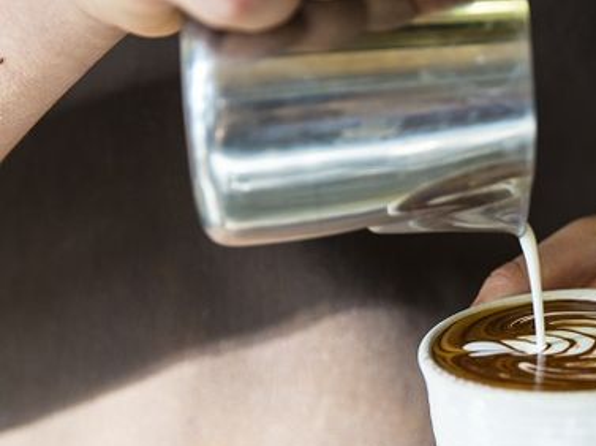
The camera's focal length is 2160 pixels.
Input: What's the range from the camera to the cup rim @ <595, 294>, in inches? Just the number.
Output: 29.1
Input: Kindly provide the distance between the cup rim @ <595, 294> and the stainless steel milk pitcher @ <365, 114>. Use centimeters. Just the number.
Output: 17.4
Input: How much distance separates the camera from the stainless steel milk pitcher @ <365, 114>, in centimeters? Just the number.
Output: 58.4
